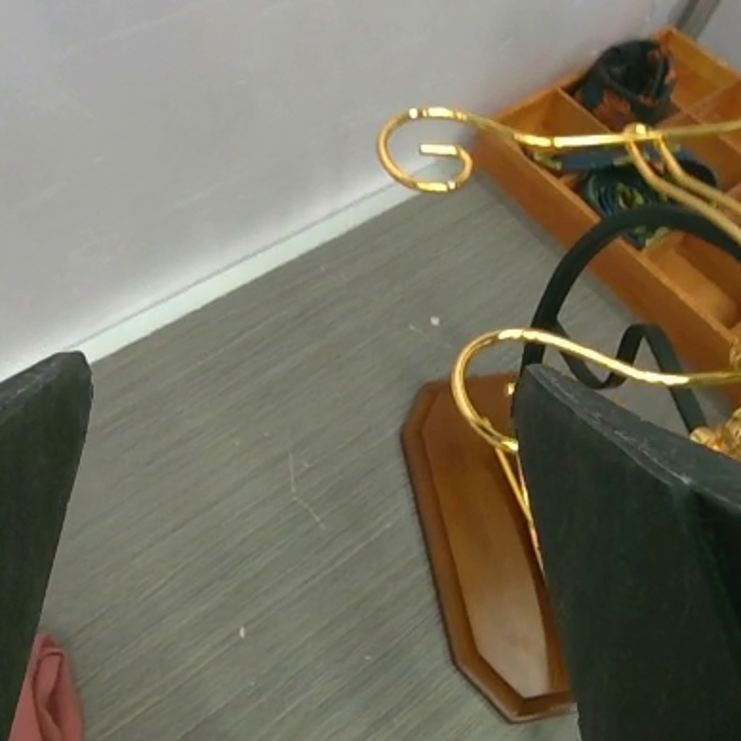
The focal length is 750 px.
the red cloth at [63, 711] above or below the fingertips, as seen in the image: below
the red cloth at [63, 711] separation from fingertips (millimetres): 352
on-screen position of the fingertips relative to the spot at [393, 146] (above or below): below
